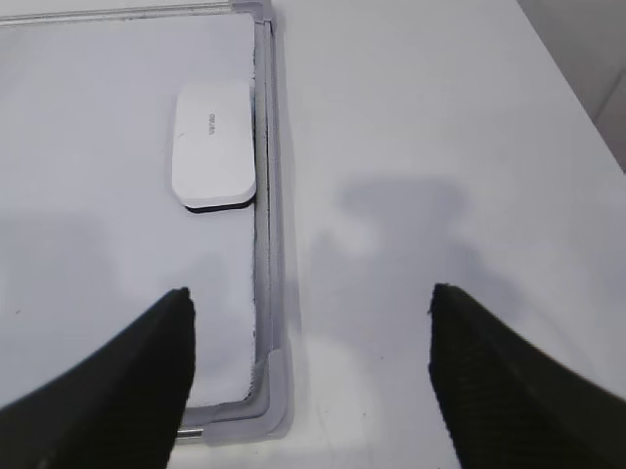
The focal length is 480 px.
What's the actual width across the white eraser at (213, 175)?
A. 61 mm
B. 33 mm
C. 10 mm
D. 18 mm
A. 61 mm
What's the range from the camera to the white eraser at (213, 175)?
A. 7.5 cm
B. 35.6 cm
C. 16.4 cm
B. 35.6 cm
